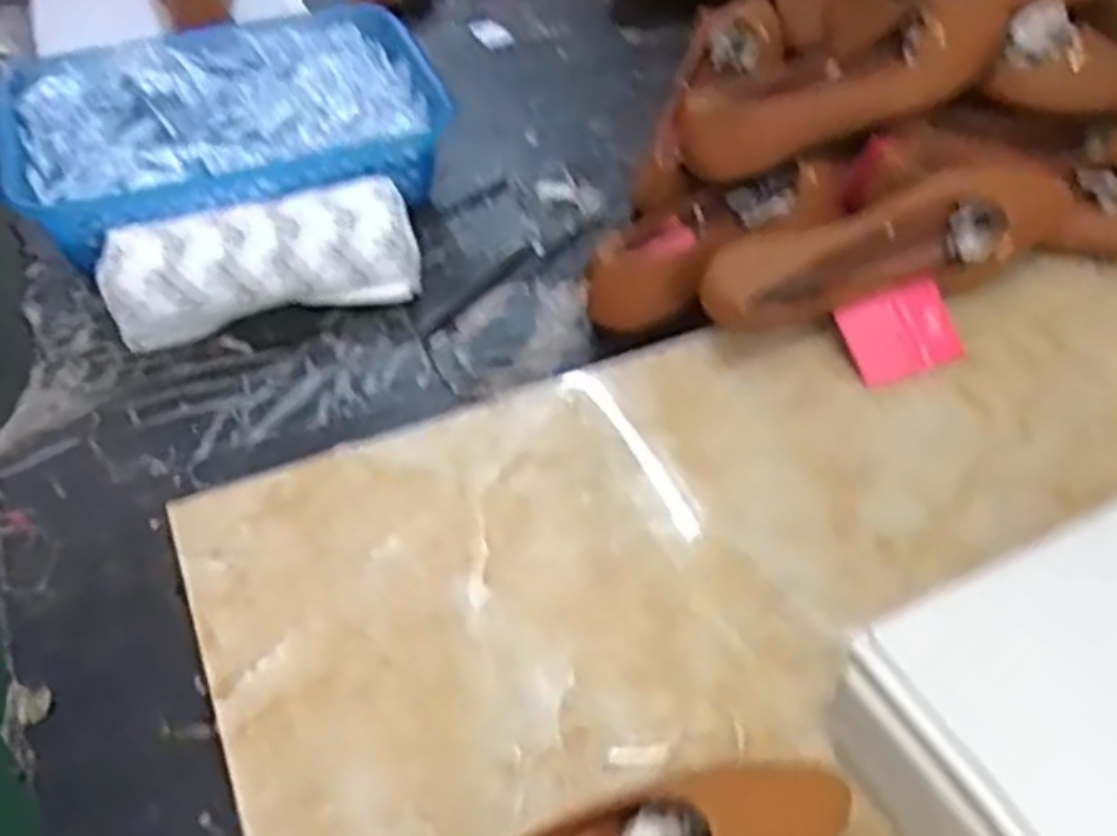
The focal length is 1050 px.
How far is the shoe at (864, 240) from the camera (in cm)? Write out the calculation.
Opposite edges: (698, 296), (1068, 190)
True span parallel to the image plane ~ 25.4 cm
Span in pixels = sqrt((1068 - 698)**2 + (296 - 190)**2) = 385 px
Depth = focal length * true span / span in pixels = 1050 * 25.4 / 385 = 69.3 cm
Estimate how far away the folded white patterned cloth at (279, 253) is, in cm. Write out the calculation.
Opposite edges: (101, 296), (414, 232)
True span parallel to the image plane ~ 22.1 cm
Span in pixels = sqrt((414 - 101)**2 + (296 - 232)**2) = 319 px
Depth = focal length * true span / span in pixels = 1050 * 22.1 / 319 = 72.7 cm
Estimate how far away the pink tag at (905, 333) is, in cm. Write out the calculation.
Opposite edges: (848, 353), (949, 313)
True span parallel to the image plane ~ 7.1 cm
Span in pixels = sqrt((949 - 848)**2 + (353 - 313)**2) = 109 px
Depth = focal length * true span / span in pixels = 1050 * 7.1 / 109 = 68.4 cm
